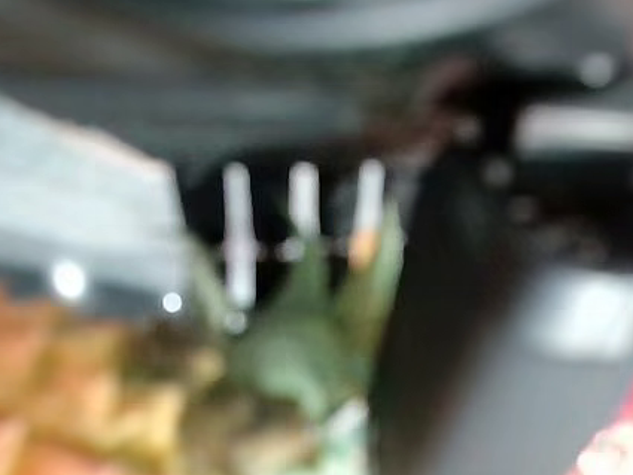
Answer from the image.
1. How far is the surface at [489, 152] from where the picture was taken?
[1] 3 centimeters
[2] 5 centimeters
[2]
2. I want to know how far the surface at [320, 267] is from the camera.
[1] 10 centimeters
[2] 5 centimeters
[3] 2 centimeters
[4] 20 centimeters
[1]
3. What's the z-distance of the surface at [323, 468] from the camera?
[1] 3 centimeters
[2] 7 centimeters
[2]
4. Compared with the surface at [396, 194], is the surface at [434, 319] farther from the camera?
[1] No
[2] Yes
[1]
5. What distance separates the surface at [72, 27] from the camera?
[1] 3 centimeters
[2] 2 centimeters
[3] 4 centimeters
[3]
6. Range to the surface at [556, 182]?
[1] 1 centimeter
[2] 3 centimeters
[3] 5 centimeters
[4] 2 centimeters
[3]
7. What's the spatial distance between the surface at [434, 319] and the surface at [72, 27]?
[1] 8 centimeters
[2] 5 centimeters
[2]
